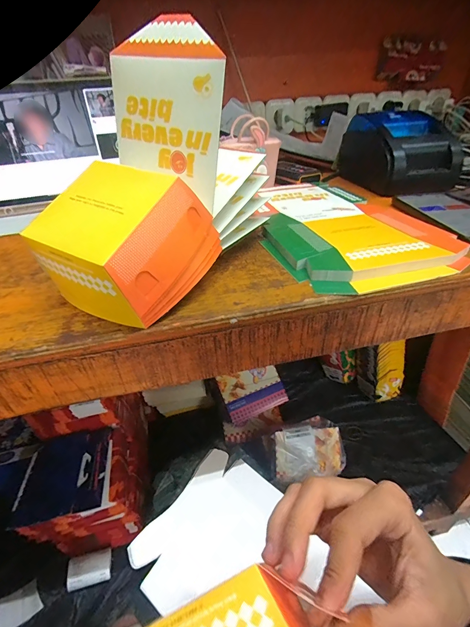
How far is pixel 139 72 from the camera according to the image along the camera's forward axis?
242 millimetres

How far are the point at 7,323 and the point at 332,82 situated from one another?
1.228 metres

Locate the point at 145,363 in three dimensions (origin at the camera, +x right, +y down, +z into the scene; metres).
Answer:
(-0.074, 0.042, 0.250)

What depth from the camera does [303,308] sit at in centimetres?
25.2

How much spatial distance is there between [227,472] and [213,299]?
0.923ft

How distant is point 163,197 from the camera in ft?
0.698

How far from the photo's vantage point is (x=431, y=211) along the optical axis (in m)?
0.390

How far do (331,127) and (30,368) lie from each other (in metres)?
0.800

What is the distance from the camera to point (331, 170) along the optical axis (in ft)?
2.104

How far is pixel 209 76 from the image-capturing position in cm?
22.0

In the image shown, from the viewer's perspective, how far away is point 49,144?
50.7 cm

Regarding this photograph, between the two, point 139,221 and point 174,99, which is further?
point 174,99

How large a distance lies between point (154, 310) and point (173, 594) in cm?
33.4

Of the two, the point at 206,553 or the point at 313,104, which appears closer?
the point at 206,553

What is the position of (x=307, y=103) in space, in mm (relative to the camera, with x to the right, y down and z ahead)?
(211, -615, 889)

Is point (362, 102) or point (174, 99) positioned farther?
point (362, 102)

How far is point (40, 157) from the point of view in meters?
0.505

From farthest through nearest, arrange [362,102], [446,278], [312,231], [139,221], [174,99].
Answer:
[362,102], [312,231], [446,278], [174,99], [139,221]

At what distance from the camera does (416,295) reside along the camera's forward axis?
270 millimetres

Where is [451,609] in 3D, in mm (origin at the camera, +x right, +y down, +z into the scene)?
(116, 158, 159)

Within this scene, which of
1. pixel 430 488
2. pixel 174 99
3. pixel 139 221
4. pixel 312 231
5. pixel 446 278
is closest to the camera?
pixel 139 221

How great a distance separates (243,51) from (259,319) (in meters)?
0.980

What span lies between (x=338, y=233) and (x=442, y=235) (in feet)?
0.356
